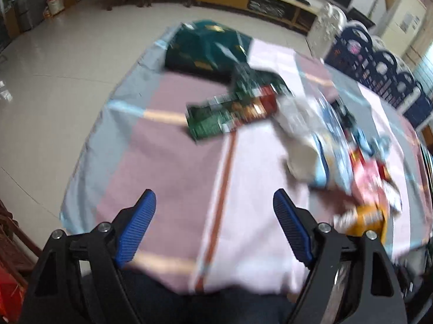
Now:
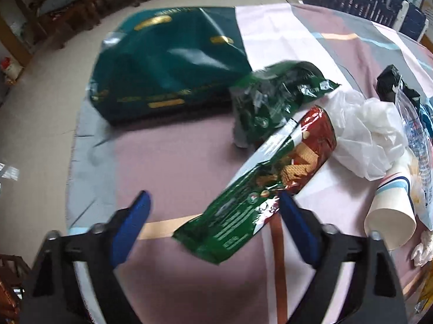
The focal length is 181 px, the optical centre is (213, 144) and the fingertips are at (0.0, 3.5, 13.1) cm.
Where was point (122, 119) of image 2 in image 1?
[174, 64]
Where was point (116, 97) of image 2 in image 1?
[180, 51]
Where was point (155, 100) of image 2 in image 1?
[199, 61]
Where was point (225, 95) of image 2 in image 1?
[231, 73]
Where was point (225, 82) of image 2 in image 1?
[233, 65]
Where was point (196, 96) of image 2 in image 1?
[218, 68]
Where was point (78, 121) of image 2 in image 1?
[142, 57]
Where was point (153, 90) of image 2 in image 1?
[200, 56]
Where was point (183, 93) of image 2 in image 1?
[213, 64]
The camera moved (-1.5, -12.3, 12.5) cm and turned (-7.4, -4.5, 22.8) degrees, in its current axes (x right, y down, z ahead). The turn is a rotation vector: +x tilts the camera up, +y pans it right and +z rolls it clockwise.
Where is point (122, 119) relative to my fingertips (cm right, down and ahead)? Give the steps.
Match in image 1: (174, 64)
Lens distortion: too large to triangulate
Depth ≈ 16.2 cm
Right of the camera ≈ -9.0 cm
Down from the camera ≈ -2.5 cm
From the fingertips = (right, down, depth) - fingertips = (-9.0, -2.5, 16.2) - (0.0, 3.5, 13.1) = (-9.0, -6.0, 3.1) cm
Would the fingertips close on that exact spot? no
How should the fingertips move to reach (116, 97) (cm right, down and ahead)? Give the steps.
Match in image 1: (180, 51)
Lens distortion: too large to triangulate
Depth ≈ 13.8 cm
Right of the camera ≈ -8.5 cm
Down from the camera ≈ -4.1 cm
From the fingertips = (right, down, depth) - fingertips = (-8.5, -4.1, 13.8) - (0.0, 3.5, 13.1) = (-8.5, -7.6, 0.7) cm
Would the fingertips close on that exact spot? no
